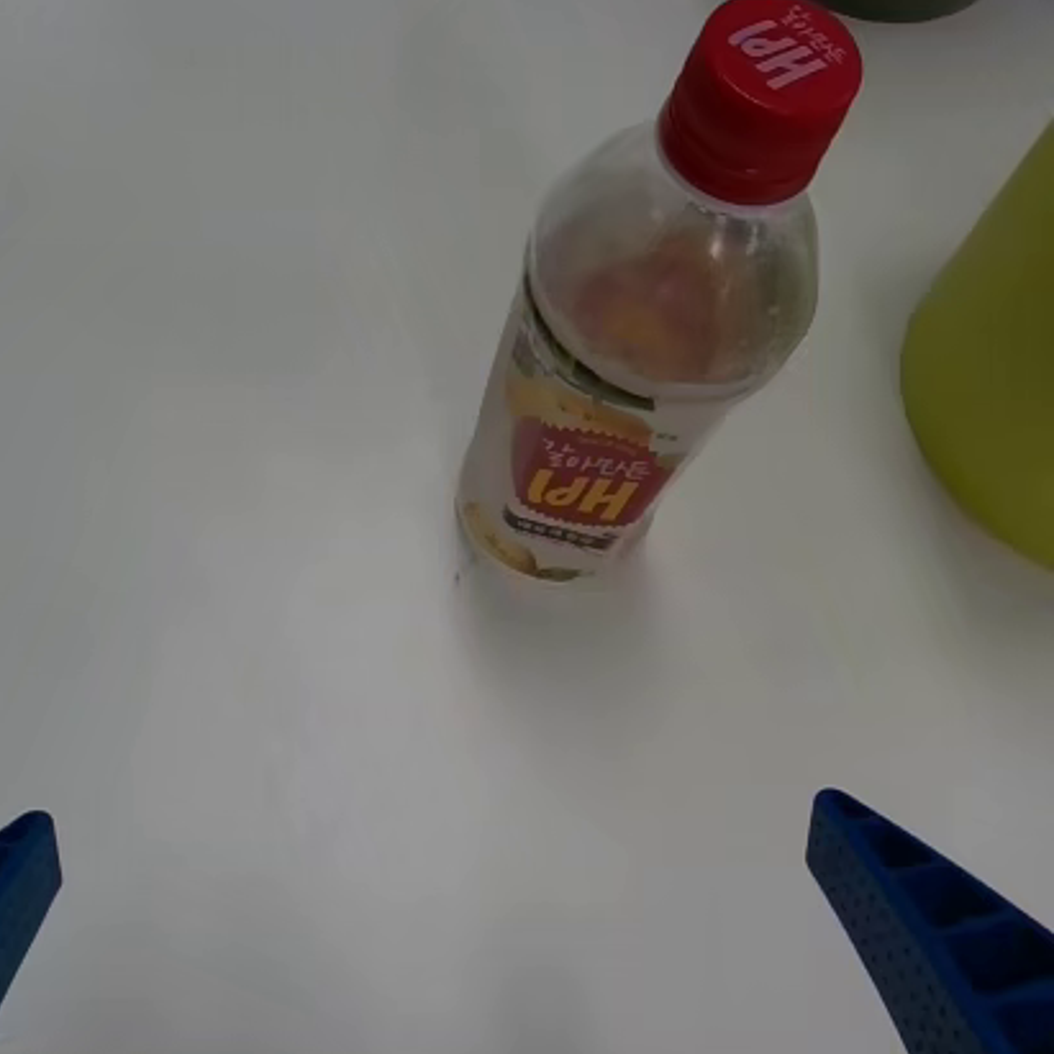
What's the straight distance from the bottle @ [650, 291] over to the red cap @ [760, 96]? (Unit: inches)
1.8

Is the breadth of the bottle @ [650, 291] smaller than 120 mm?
yes

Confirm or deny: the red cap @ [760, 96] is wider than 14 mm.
yes

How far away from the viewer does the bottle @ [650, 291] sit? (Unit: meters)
0.207

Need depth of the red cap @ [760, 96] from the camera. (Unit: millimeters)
167

